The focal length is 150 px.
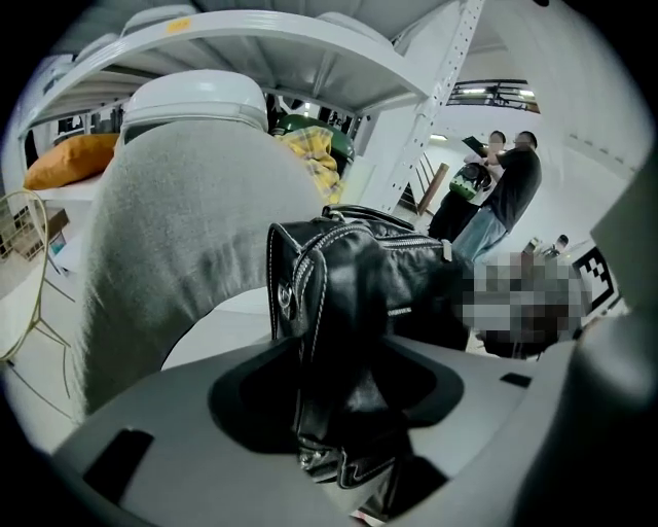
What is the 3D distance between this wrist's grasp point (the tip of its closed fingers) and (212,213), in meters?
0.212

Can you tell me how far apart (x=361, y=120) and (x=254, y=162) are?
82.2 cm

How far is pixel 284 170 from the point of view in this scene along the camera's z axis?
0.205m

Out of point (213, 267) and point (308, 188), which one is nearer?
point (213, 267)

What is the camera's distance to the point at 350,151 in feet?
1.508

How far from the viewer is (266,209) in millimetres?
213

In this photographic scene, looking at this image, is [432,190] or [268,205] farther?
[432,190]

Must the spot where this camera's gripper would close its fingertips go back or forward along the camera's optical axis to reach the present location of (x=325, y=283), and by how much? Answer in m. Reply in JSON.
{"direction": "back", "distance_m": 0.036}

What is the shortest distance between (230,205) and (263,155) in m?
0.083

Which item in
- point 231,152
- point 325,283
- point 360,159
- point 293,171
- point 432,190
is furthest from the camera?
point 432,190

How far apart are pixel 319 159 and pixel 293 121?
15.6cm

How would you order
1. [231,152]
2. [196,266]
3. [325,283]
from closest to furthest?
1. [325,283]
2. [231,152]
3. [196,266]

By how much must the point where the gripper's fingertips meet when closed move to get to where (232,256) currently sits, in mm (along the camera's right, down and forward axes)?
(-159, -64, 107)

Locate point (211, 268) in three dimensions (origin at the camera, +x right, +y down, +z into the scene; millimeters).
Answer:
(-179, 6, 199)

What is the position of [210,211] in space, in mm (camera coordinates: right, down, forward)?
(-157, -68, 167)

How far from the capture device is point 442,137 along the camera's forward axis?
9.525 feet

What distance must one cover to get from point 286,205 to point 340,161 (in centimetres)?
35.6

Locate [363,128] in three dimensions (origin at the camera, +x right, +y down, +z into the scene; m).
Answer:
(0.171, -0.709, 0.649)

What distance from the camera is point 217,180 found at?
0.156m

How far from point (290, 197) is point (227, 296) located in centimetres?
20.0

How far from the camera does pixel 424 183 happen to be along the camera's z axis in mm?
3154

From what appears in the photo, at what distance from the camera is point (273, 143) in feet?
0.608

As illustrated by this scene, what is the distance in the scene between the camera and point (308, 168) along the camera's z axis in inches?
13.99

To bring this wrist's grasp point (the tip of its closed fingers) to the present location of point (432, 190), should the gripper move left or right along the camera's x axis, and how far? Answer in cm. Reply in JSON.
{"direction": "right", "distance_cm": 231.2}

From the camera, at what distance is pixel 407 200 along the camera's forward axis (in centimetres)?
324.1

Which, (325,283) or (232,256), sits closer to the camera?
(325,283)

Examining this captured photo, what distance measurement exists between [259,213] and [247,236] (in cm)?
3.9
